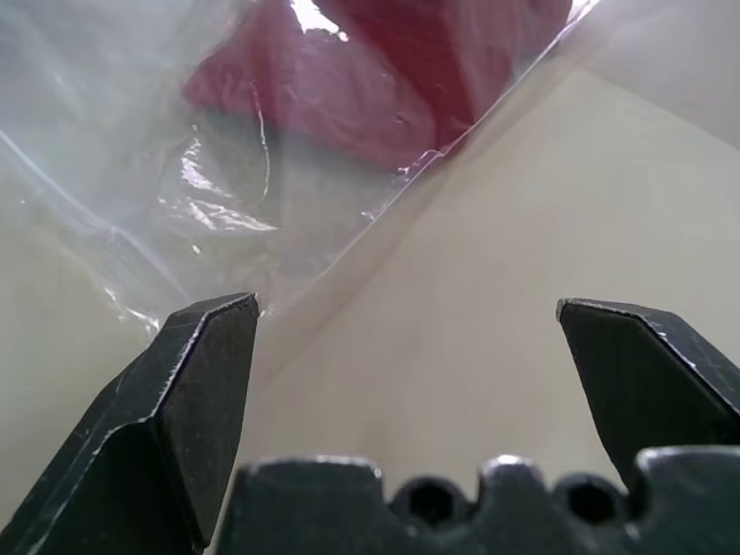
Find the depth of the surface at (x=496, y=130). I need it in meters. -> 0.226
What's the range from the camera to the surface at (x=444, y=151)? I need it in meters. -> 0.219
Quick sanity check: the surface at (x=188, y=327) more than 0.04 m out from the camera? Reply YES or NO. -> YES
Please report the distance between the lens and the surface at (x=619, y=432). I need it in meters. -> 0.080
